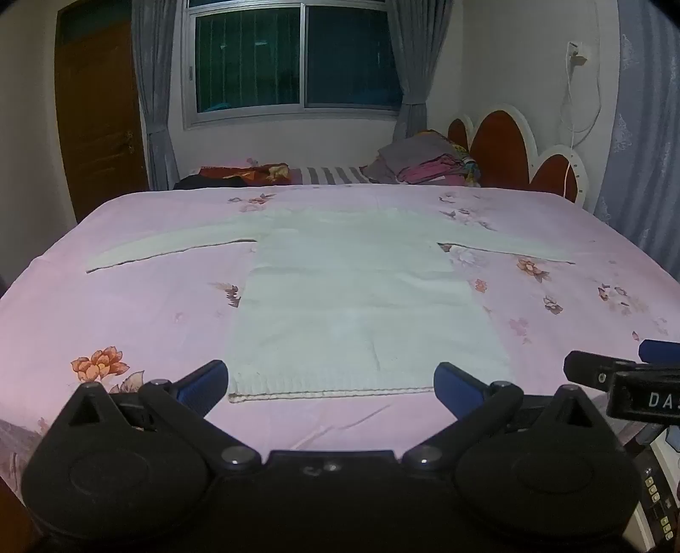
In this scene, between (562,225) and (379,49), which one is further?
(379,49)

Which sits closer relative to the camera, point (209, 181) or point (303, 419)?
point (303, 419)

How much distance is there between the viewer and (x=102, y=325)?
1.232 ft

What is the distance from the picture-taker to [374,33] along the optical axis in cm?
169.2

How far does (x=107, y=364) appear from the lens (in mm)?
319

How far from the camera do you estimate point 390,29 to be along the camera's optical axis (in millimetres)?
1609

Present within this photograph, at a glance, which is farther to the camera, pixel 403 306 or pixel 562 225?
pixel 562 225

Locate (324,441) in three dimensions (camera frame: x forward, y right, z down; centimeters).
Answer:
(27.4, -1.1, 14.2)

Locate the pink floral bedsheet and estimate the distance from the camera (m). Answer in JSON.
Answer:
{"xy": [127, 306], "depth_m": 0.415}

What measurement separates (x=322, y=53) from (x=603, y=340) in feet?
7.465

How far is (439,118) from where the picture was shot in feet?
6.626

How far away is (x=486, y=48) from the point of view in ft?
4.729

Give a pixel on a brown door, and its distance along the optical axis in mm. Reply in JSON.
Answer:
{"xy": [97, 115], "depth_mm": 1555}

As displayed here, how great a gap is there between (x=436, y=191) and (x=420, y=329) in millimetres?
654

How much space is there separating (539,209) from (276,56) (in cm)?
192.8

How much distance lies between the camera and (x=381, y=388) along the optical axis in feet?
1.068

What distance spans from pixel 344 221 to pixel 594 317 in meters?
0.552

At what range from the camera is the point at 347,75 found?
1869mm

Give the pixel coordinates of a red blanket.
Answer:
(246, 172)

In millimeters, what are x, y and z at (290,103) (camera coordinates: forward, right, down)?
(1936, -321, -1317)

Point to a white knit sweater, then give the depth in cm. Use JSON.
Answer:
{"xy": [352, 293], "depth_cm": 46.4}
